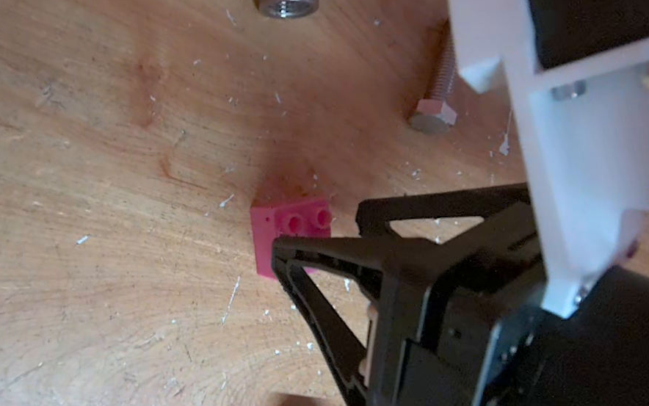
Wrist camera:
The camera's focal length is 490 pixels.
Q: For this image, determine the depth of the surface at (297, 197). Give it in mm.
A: 248 mm.
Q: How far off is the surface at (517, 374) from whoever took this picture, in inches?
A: 6.6 in.
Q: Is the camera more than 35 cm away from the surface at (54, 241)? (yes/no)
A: No.
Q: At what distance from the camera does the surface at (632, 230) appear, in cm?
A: 15.0 cm.
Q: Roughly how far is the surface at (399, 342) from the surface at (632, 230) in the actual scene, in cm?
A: 6.6 cm.
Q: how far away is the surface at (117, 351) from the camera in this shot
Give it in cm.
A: 18.9 cm.
